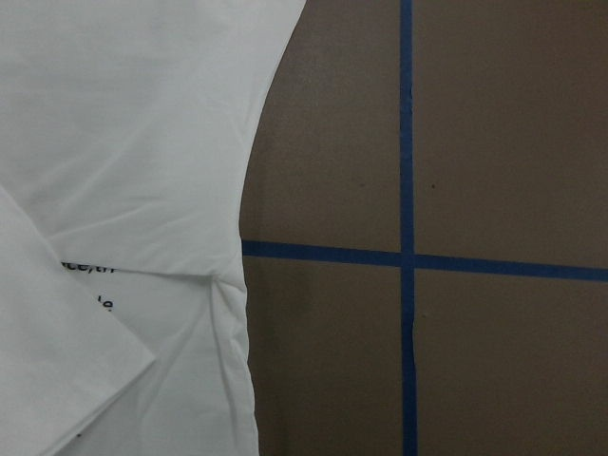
Q: Of the point at (314, 102) and the point at (14, 345), which is a longer way from the camera? Format: JSON
A: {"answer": "point at (314, 102)"}
Q: In this photo, does the point at (385, 387) lie less than 13 cm from the point the shot was taken from? Format: JSON
A: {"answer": false}
Q: What is the depth value of the point at (381, 442)? [centimeters] Format: JSON
A: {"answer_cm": 27.5}
Q: How far is the point at (385, 387) away from the point at (363, 383)? [centimeters] Format: JSON
A: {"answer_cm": 1.5}
Q: What is the distance between the point at (314, 102) and the point at (416, 254), measured point to point? [centimeters] Format: JSON
A: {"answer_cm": 13.0}
Q: Could you tell me how far apart the point at (381, 442) and the point at (390, 403) really are? [centimeters] Format: JSON
A: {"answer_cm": 2.4}
Q: Camera-to-point at (416, 254) range? [centimeters] Format: JSON
A: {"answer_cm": 30.8}
